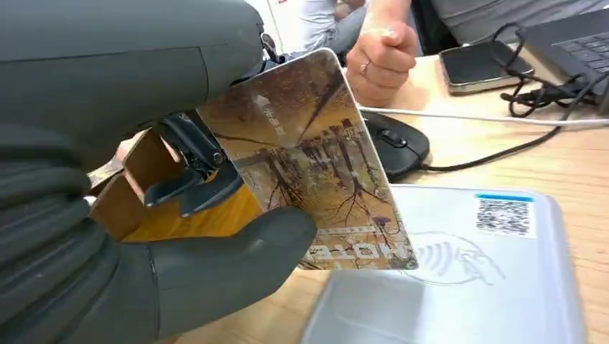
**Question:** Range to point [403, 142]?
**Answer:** It's roughly 189mm from the lens.

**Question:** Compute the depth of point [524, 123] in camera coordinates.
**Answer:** Point [524, 123] sits about 180mm away.

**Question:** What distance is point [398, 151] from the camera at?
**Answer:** Point [398, 151] sits about 186mm away.

